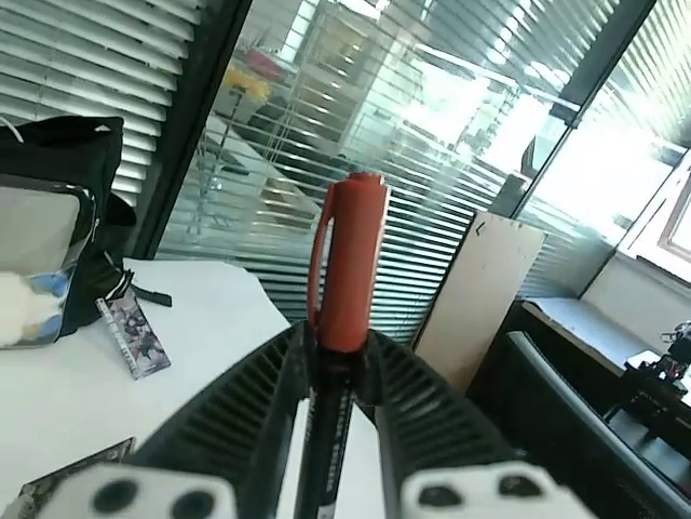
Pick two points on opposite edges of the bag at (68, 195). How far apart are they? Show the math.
True span ≈ 22.3 cm
Edges: (68, 117), (68, 333)
Span in pixels = 333 − 117 = 216 px
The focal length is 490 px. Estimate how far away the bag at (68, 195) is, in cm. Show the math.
Distance from the camera = focal length × true span ÷ span in pixels = 490 × 22.3 ÷ 216 = 50.6 cm
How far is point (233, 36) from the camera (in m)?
0.641
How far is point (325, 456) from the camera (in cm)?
12.9
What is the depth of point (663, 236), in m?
2.009
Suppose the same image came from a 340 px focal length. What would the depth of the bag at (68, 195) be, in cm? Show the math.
Distance from the camera = focal length × true span ÷ span in pixels = 340 × 22.3 ÷ 216 = 35.1 cm
